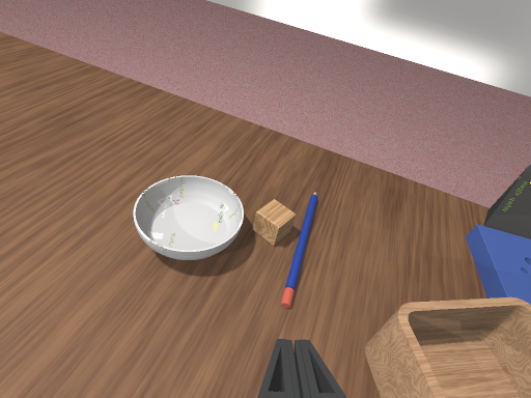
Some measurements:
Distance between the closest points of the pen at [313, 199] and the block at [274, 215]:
0.9cm
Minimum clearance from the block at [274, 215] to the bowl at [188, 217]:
1.3cm
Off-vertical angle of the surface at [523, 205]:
30 degrees
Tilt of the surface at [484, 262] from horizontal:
90 degrees
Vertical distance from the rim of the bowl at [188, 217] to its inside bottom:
2.3cm
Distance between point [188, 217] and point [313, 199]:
13.0cm
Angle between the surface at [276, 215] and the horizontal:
0 degrees
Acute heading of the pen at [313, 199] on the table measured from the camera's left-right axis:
74 degrees
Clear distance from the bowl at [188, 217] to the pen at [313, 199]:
5.3cm
